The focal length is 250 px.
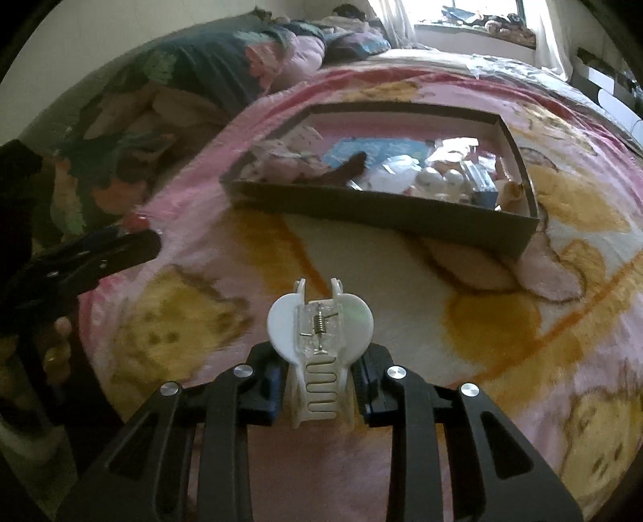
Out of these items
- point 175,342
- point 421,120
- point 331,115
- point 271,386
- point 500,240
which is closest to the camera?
point 271,386

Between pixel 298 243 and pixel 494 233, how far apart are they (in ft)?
0.504

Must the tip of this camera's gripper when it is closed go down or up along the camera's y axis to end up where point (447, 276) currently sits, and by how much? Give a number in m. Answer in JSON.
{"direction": "up", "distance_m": 0.028}

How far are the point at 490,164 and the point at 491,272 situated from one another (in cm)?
14.6

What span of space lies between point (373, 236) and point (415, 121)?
0.229m

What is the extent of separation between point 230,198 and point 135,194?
337mm

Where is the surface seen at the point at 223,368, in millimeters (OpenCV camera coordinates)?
(-62, 67, 141)

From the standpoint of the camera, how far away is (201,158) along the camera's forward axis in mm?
420

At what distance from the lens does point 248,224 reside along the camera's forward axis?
0.240 m

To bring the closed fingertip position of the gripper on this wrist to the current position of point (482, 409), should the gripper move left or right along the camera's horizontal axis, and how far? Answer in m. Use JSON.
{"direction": "right", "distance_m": 0.048}

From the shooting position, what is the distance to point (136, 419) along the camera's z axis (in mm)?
46

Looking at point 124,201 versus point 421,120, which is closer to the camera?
point 421,120

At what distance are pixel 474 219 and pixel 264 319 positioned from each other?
6.23 inches

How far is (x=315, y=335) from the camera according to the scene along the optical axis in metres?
0.089

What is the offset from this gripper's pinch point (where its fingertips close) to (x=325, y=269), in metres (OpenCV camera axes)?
(0.004, -0.032, 0.050)

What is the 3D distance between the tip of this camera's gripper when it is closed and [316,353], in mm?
44

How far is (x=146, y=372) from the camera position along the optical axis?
0.156m

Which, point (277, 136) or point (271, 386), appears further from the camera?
point (277, 136)

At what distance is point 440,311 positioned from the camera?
0.138 m

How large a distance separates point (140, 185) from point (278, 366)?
0.535 m

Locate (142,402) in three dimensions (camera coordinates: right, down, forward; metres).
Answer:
(-0.151, 0.118, 0.145)

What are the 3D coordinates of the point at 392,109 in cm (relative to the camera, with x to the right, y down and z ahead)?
(10.8, -22.6, 29.9)

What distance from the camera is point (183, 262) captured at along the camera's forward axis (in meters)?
0.227

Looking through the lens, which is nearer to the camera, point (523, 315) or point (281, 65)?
point (523, 315)

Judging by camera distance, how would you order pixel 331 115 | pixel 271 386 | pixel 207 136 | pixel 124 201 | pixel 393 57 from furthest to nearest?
pixel 393 57
pixel 207 136
pixel 124 201
pixel 331 115
pixel 271 386

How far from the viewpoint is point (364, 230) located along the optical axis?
196 mm

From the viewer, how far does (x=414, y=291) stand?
152 mm
